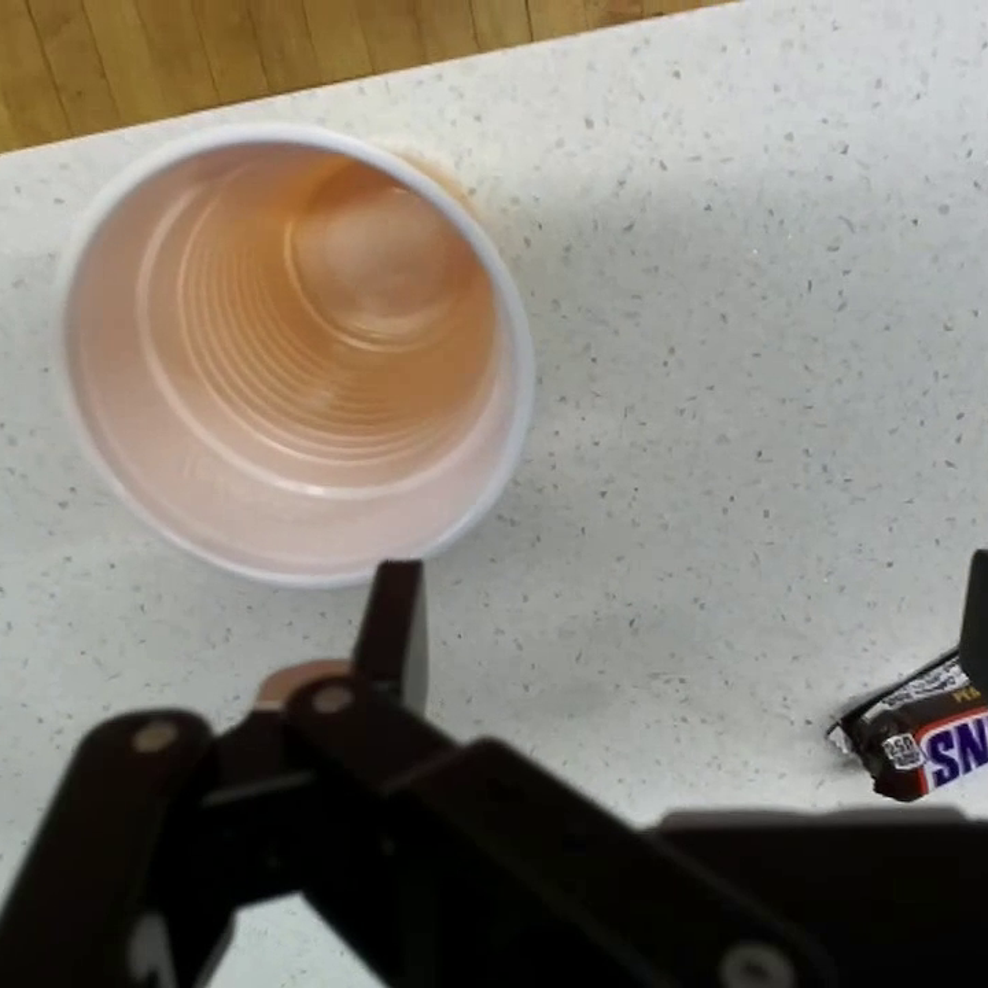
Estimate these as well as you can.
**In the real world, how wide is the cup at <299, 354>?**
9 centimeters

